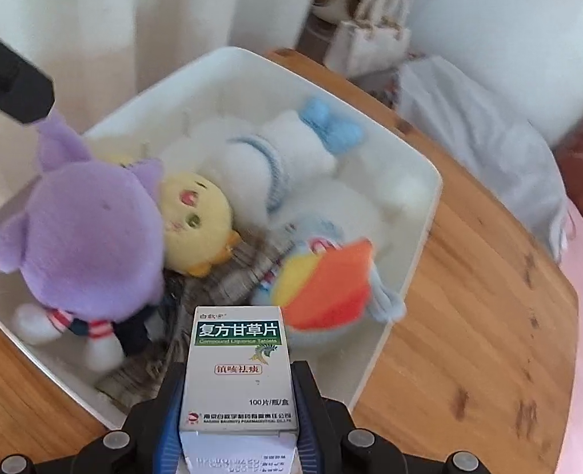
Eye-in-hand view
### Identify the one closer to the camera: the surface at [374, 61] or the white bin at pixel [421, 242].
The closer one is the white bin at pixel [421, 242].

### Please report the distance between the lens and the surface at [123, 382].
Somewhere near 7.8 inches.

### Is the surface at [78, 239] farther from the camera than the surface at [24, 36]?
no

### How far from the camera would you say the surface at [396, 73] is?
Roughly 28.2 inches from the viewpoint.

